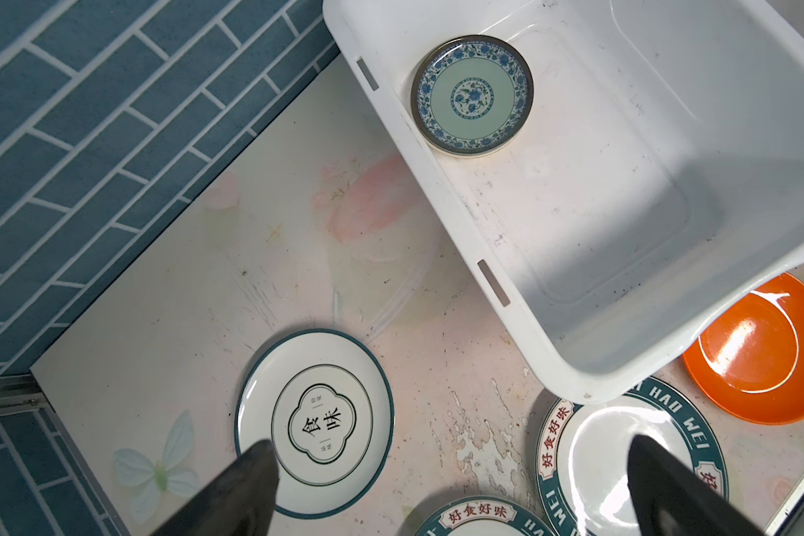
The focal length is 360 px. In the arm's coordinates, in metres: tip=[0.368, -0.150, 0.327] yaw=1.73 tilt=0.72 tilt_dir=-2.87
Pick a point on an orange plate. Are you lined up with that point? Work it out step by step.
Orange plate: at (763, 362)
Going straight down, the gripper lands at: (474, 371)
Offset right in the picture ≈ 0.302 m
Offset up in the picture ≈ 0.008 m
Picture right, in the arm's axes = (cos(yaw), sin(yaw)) = (cos(1.73), sin(1.73)) = (-0.159, 0.987)
Picture up, in the arm's axes = (-sin(yaw), cos(yaw)) = (-0.987, -0.159)
Move = offset right × picture right + offset up × picture up = 0.302 × (-0.159, 0.987) + 0.008 × (-0.987, -0.159) = (-0.056, 0.297) m
New position = tip + move = (0.368, -0.150) + (-0.056, 0.297) = (0.312, 0.147) m
Distance to move = √((-0.056)² + 0.297²) = 0.302 m
Lined up (within 0.02 m)? 0.302 ≥ 0.02, so no
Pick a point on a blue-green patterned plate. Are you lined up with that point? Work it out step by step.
Blue-green patterned plate: at (472, 87)
Going straight down, the gripper lands at: (474, 371)
Offset right in the picture ≈ 0.008 m
Offset up in the picture ≈ 0.319 m
Picture right, in the arm's axes = (cos(yaw), sin(yaw)) = (cos(1.73), sin(1.73)) = (-0.159, 0.987)
Picture up, in the arm's axes = (-sin(yaw), cos(yaw)) = (-0.987, -0.159)
Move = offset right × picture right + offset up × picture up = 0.008 × (-0.159, 0.987) + 0.319 × (-0.987, -0.159) = (-0.316, -0.043) m
New position = tip + move = (0.368, -0.150) + (-0.316, -0.043) = (0.052, -0.193) m
Distance to move = √((-0.316)² + (-0.043)²) = 0.319 m
Lined up (within 0.02 m)? 0.319 ≥ 0.02, so no
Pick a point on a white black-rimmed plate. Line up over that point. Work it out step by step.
White black-rimmed plate: at (317, 399)
Going straight down, the gripper lands at: (474, 371)
Offset right in the picture ≈ -0.178 m
Offset up in the picture ≈ -0.026 m
Picture right, in the arm's axes = (cos(yaw), sin(yaw)) = (cos(1.73), sin(1.73)) = (-0.159, 0.987)
Picture up, in the arm's axes = (-sin(yaw), cos(yaw)) = (-0.987, -0.159)
Move = offset right × picture right + offset up × picture up = -0.178 × (-0.159, 0.987) + (-0.026) × (-0.987, -0.159) = (0.054, -0.172) m
New position = tip + move = (0.368, -0.150) + (0.054, -0.172) = (0.422, -0.322) m
Distance to move = √(0.054² + (-0.172)²) = 0.180 m
Lined up already (within 0.02 m)? 0.180 ≥ 0.02, so no
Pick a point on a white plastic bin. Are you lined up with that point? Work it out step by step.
White plastic bin: at (695, 162)
Going straight down, the gripper lands at: (474, 371)
Offset right in the picture ≈ 0.259 m
Offset up in the picture ≈ 0.213 m
Picture right, in the arm's axes = (cos(yaw), sin(yaw)) = (cos(1.73), sin(1.73)) = (-0.159, 0.987)
Picture up, in the arm's axes = (-sin(yaw), cos(yaw)) = (-0.987, -0.159)
Move = offset right × picture right + offset up × picture up = 0.259 × (-0.159, 0.987) + 0.213 × (-0.987, -0.159) = (-0.251, 0.222) m
New position = tip + move = (0.368, -0.150) + (-0.251, 0.222) = (0.117, 0.072) m
Distance to move = √((-0.251)² + 0.222²) = 0.335 m
Lined up (within 0.02 m)? 0.335 ≥ 0.02, so no
